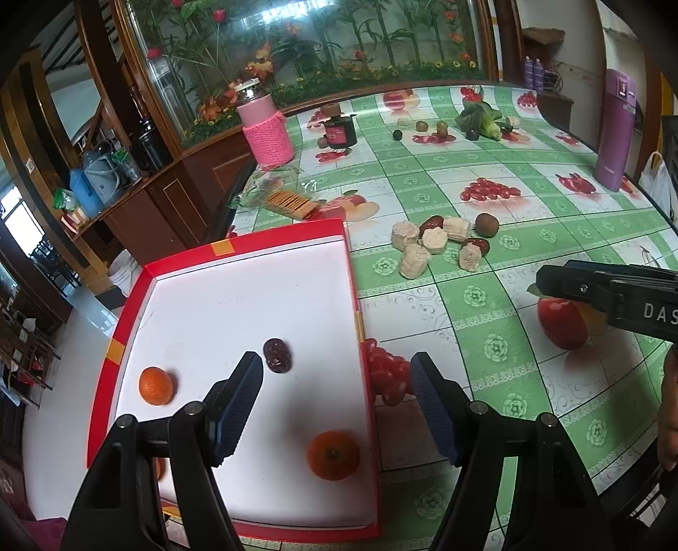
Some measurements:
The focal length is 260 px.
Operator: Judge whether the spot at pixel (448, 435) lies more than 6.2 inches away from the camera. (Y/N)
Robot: N.
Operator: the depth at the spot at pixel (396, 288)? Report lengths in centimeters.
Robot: 22.1
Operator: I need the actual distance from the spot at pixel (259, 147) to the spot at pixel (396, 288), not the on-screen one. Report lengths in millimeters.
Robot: 384
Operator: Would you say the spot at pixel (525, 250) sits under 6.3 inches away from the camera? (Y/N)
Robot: N.
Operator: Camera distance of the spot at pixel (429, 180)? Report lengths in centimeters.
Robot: 31.8
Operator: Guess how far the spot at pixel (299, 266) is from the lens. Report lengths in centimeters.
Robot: 25.4
